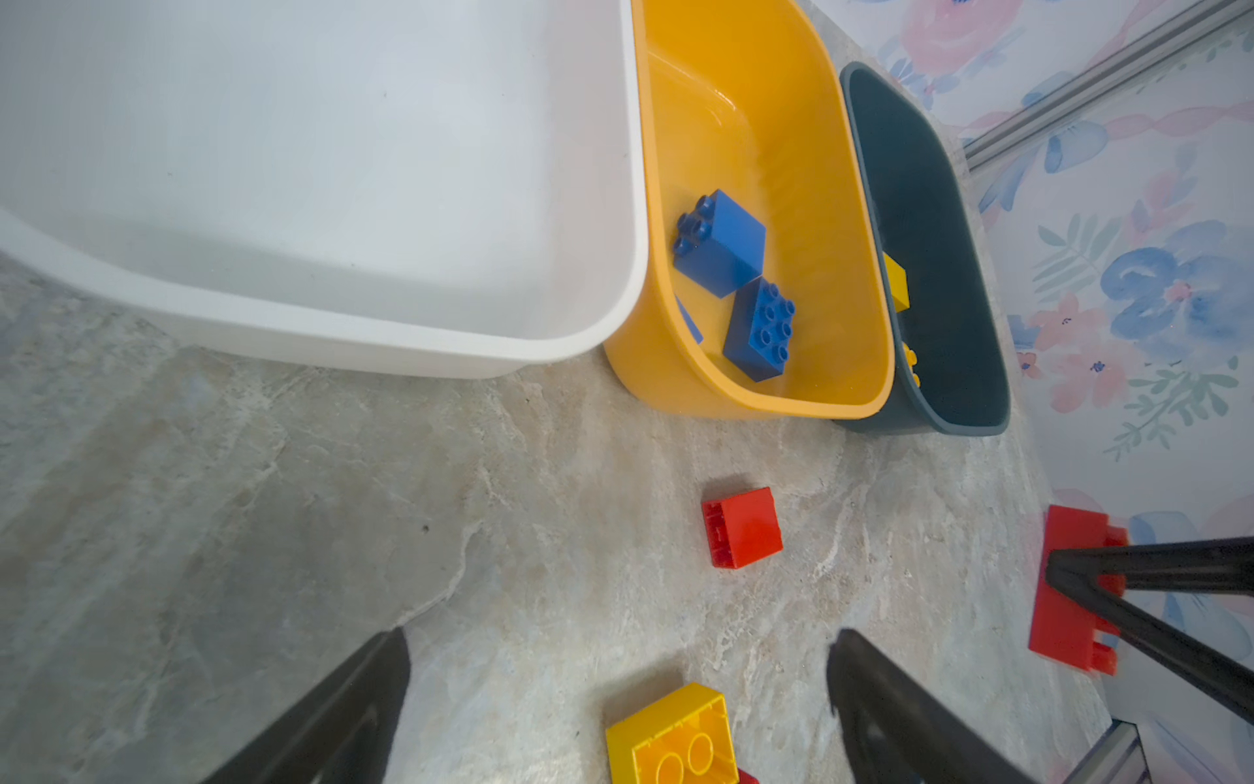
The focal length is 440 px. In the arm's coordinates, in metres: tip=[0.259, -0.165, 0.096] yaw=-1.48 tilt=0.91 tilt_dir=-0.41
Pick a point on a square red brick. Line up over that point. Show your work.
Square red brick: pixel (742, 527)
Spot straight below the gripper: (491, 611)
Gap right in the image ≈ 0.120 m
Gap up in the image ≈ 0.029 m
Image right, in the arm's axes = (cos(yaw), sin(yaw)) = (cos(-1.48), sin(-1.48)) = (0.091, -0.996)
Image up, in the arm's axes = (-sin(yaw), cos(yaw)) = (0.996, 0.091)
Move = gap right × image right + gap up × image up = 0.120 × (0.091, -0.996) + 0.029 × (0.996, 0.091) = (0.040, -0.117) m
Target = tip + move = (0.259, -0.165) + (0.040, -0.117) = (0.299, -0.282) m
Distance to move = √(0.040² + (-0.117)²) = 0.124 m
Lined up before the move (within 0.02 m)? 0.124 ≥ 0.02, so no
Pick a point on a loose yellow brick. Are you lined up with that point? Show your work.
Loose yellow brick: pixel (671, 736)
Spot straight below the gripper: (491, 611)
Gap right in the image ≈ 0.067 m
Gap up in the image ≈ -0.044 m
Image right, in the arm's axes = (cos(yaw), sin(yaw)) = (cos(-1.48), sin(-1.48)) = (0.091, -0.996)
Image up, in the arm's axes = (-sin(yaw), cos(yaw)) = (0.996, 0.091)
Move = gap right × image right + gap up × image up = 0.067 × (0.091, -0.996) + (-0.044) × (0.996, 0.091) = (-0.038, -0.071) m
Target = tip + move = (0.259, -0.165) + (-0.038, -0.071) = (0.221, -0.236) m
Distance to move = √((-0.038)² + (-0.071)²) = 0.081 m
Lined up (within 0.02 m)? 0.081 ≥ 0.02, so no
